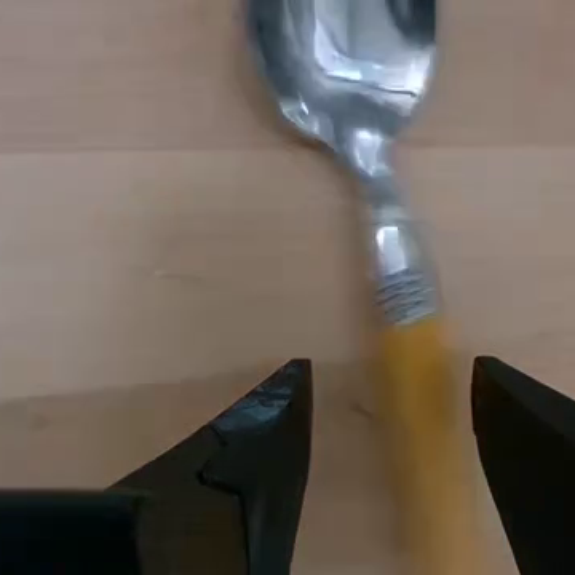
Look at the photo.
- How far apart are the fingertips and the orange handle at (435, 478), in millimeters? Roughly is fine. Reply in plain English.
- The gap from the gripper tips to the orange handle at (435, 478) is around 25 mm.
